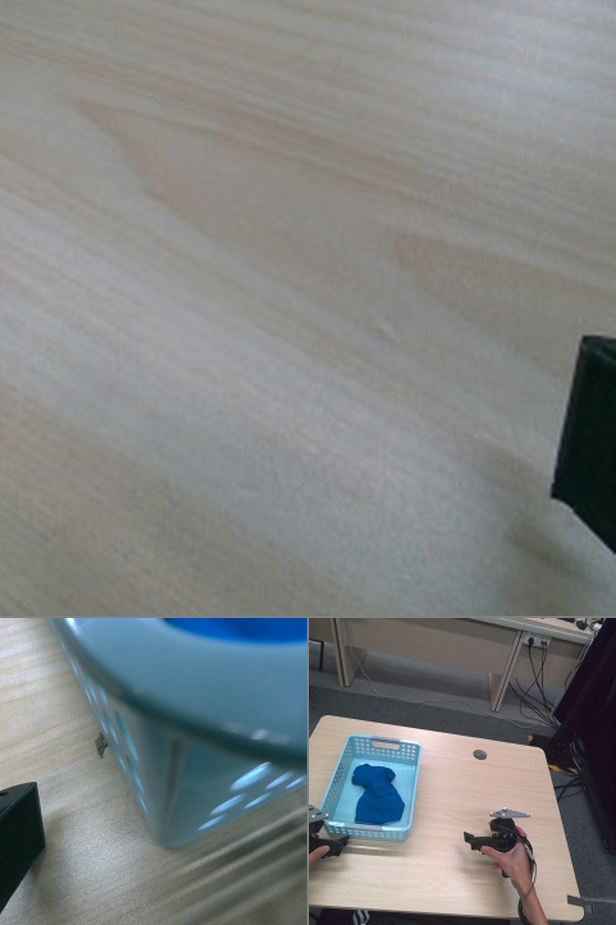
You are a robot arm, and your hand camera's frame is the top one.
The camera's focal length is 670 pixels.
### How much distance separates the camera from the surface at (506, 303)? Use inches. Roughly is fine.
5 in

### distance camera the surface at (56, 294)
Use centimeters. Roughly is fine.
14 cm

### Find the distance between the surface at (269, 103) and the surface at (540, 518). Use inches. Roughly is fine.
4 in

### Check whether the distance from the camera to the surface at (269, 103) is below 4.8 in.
Nope

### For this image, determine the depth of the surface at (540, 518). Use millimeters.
117 mm

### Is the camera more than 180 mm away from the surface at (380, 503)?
Nope

